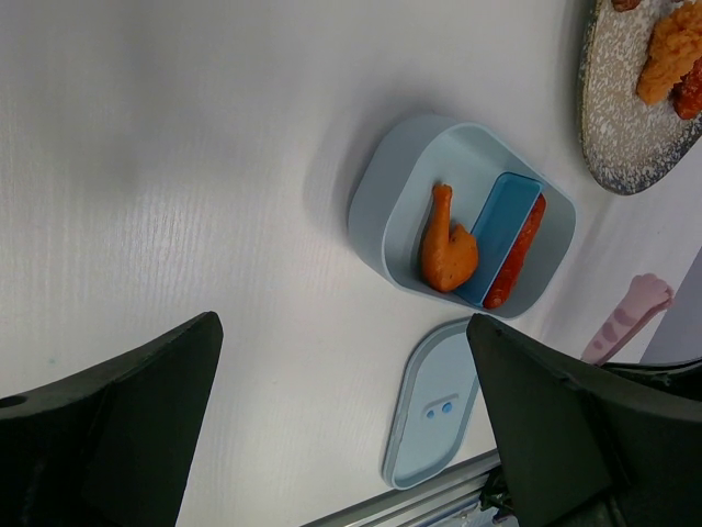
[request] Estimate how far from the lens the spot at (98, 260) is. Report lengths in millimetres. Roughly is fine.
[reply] 192 mm
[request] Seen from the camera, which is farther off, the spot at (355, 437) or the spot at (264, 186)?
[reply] the spot at (355, 437)
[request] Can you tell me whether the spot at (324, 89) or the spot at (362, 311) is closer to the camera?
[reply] the spot at (324, 89)
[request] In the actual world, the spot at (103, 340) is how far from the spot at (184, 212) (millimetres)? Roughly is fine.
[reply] 75 mm
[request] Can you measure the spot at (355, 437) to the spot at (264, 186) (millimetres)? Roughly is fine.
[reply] 233 mm
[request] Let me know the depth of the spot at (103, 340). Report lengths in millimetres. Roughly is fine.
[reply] 209 mm
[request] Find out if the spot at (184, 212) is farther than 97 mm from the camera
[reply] yes
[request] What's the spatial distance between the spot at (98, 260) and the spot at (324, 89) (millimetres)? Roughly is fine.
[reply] 136 mm
